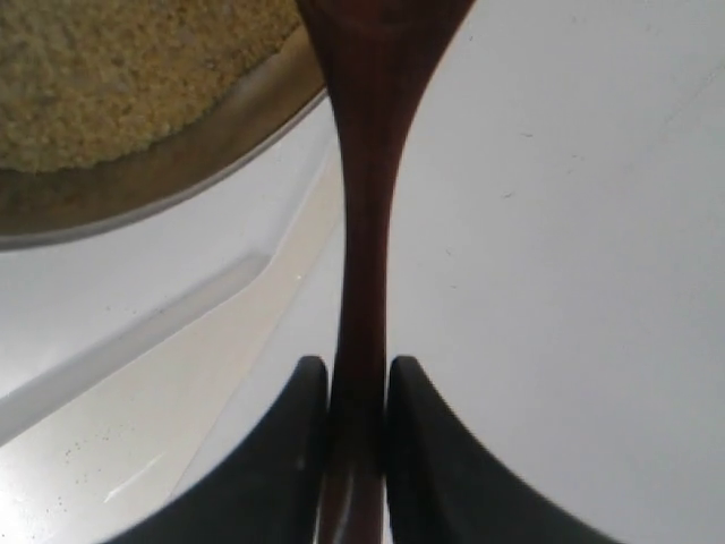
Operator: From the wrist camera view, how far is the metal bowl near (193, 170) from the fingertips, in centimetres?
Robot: 6.0 cm.
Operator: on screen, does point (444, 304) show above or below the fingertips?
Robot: Above.
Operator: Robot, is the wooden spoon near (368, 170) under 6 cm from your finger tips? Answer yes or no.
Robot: Yes.
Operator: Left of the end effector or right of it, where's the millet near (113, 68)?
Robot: Left.
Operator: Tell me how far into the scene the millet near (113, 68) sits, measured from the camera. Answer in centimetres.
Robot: 10.3 cm.
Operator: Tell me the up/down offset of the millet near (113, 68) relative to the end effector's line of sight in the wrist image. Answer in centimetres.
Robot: Up: 6.7 cm.
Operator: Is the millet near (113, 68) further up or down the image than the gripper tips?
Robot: Up.
